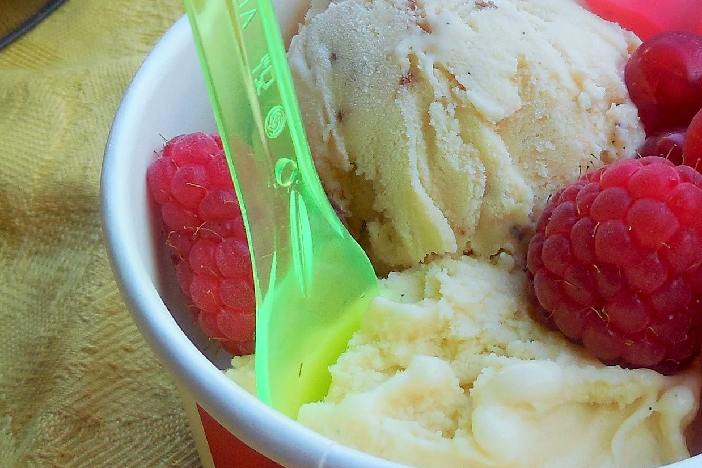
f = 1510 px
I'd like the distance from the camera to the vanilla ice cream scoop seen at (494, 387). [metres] 0.158 metres or so.
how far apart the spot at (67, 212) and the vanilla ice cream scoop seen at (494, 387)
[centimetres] The distance is about 9.3 centimetres.
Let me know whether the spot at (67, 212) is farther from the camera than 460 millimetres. No
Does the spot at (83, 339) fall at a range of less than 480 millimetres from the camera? Yes
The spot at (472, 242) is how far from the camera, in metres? Maybe 0.179 metres.
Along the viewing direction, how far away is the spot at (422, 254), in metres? Somewhere near 0.178 metres.
